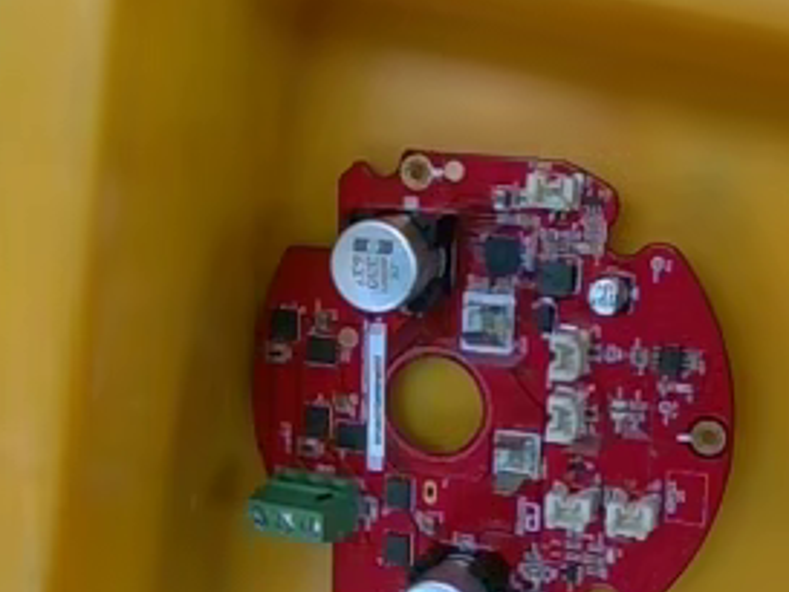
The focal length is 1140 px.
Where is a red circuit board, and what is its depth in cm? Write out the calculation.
Position in the image: (625, 454)
Endpoints: (256, 384), (734, 428)
Size in the image = sqrt((734 - 256)^2 + (428 - 384)^2) = 480 px
Physical size ≈ 9.1 cm
Distance = focal length * physical size / size in the image = 1140 * 9.1 / 480 = 21.6 cm
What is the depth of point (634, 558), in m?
0.205
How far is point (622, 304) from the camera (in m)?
0.196
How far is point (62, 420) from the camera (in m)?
0.162
